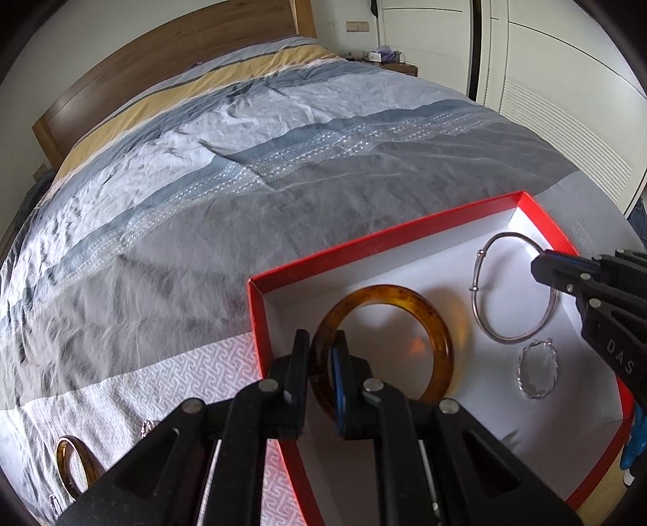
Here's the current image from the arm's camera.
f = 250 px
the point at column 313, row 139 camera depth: 27.6 centimetres
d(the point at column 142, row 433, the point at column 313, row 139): 33.8 centimetres
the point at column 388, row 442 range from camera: 5.2 centimetres
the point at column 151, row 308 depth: 16.2 centimetres
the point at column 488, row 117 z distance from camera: 30.0 centimetres
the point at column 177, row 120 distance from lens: 50.2 centimetres
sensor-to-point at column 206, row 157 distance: 30.0 centimetres
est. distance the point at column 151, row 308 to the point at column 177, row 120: 61.4 centimetres
